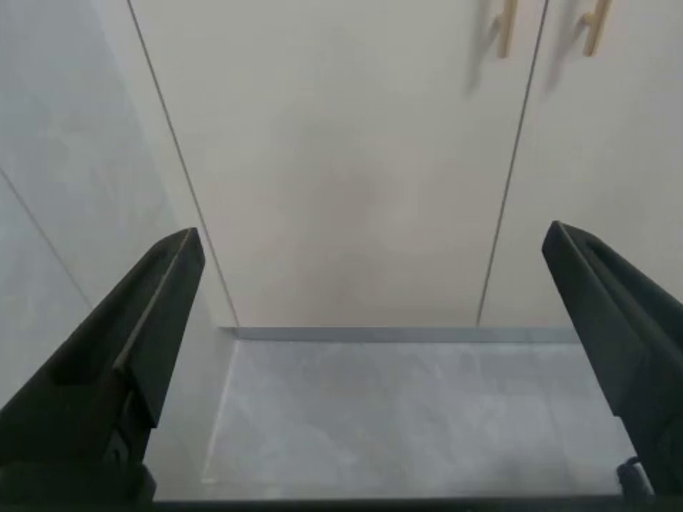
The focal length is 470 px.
What's the depth of pixel [574, 174] in this frame (cm)?
Answer:
52.5 centimetres
Which of these is closer to the viewer: pixel [404, 181] or the grey floor at [384, 425]?
Answer:
pixel [404, 181]
Determine whether pixel [262, 296] is positioned farther from the camera than pixel [172, 181].
Answer:
yes
